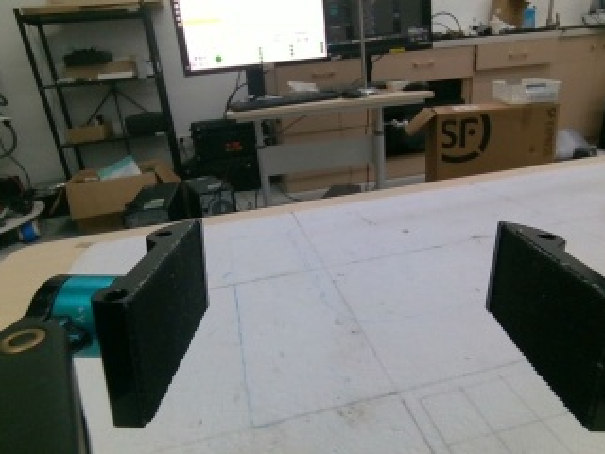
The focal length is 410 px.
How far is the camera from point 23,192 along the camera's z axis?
2.640m

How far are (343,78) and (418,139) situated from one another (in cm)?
67.3

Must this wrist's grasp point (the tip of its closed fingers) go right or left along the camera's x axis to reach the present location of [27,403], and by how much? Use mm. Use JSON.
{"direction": "left", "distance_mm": 44}

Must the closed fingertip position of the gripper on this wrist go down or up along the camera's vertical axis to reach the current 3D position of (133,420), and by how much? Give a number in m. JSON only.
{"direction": "down", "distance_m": 0.026}

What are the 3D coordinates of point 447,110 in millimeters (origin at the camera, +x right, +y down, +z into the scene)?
(637, -512, 1793)

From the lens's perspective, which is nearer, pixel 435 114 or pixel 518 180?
pixel 518 180

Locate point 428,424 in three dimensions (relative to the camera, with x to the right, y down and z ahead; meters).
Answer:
(0.051, 0.080, 0.164)

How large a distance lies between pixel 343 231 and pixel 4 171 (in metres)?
3.194

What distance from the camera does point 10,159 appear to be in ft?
9.089

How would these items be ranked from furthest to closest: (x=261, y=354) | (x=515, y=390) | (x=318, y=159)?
(x=318, y=159) > (x=261, y=354) > (x=515, y=390)

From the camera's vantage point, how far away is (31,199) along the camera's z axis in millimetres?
2571

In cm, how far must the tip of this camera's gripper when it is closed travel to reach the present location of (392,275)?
17.4

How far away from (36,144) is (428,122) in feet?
8.424

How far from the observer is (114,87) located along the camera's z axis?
9.378 feet

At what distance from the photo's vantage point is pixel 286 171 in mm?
2024

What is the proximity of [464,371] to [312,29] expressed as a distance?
174.3 cm

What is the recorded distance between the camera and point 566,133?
8.301ft

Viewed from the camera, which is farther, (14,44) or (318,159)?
(14,44)

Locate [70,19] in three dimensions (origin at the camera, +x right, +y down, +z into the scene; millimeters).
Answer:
(-1446, -1294, 2568)

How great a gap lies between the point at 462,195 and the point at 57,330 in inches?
16.08

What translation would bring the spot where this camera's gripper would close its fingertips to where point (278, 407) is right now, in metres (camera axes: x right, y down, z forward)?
(-0.022, 0.072, 0.068)

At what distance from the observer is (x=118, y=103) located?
289.7 centimetres

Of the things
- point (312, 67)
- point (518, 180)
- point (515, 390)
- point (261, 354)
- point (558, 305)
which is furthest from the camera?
point (312, 67)

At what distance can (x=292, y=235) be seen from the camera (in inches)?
14.33

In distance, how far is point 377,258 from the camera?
0.305 metres

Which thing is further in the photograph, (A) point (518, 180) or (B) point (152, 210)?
(B) point (152, 210)

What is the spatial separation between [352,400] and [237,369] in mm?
62
